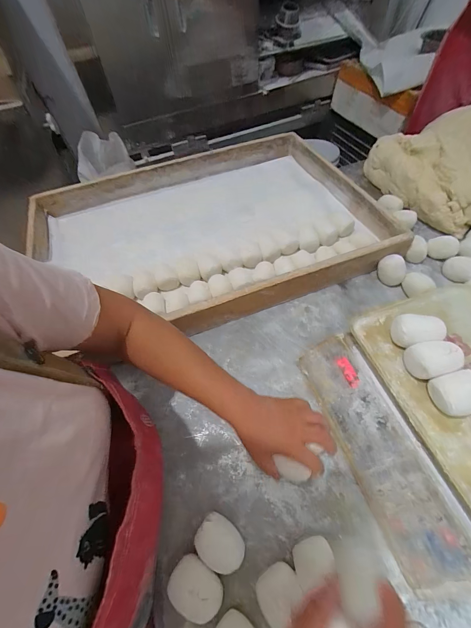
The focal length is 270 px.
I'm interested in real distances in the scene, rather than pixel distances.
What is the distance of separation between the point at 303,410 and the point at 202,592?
0.790ft

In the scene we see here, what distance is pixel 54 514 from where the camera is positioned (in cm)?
20.6

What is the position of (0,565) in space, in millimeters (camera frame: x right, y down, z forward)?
(-148, 158, 170)

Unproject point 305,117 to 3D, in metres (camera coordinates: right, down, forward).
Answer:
(0.408, -1.143, 1.568)

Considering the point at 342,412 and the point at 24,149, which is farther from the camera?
the point at 24,149

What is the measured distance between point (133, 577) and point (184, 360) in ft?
0.70

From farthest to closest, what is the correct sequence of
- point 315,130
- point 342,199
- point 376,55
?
1. point 315,130
2. point 376,55
3. point 342,199

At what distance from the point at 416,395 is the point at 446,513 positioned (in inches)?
5.30

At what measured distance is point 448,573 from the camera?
0.31 m

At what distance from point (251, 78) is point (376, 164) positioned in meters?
0.98

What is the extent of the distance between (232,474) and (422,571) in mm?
251

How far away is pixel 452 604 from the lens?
0.33 m

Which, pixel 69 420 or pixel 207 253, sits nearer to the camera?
pixel 69 420

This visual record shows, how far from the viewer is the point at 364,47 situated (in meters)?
1.35

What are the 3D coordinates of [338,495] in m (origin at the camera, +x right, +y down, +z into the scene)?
(0.147, 0.260, 0.386)

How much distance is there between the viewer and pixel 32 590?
0.18 m

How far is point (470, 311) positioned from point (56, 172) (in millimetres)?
1654

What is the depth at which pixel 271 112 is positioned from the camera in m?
1.49

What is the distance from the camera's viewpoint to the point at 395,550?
0.34 m

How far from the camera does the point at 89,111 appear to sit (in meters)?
1.31

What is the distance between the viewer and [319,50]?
1.35m

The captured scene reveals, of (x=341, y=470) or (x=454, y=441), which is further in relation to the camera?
(x=341, y=470)

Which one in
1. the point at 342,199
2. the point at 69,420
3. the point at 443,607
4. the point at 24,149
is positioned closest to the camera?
the point at 69,420
